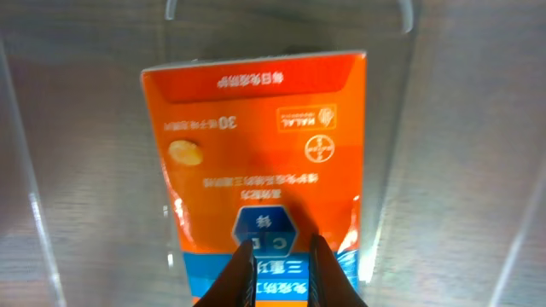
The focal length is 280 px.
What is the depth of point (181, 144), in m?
0.087
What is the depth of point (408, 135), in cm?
12.8
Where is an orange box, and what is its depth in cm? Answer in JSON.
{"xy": [258, 118], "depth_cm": 8.3}
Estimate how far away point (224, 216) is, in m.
0.094
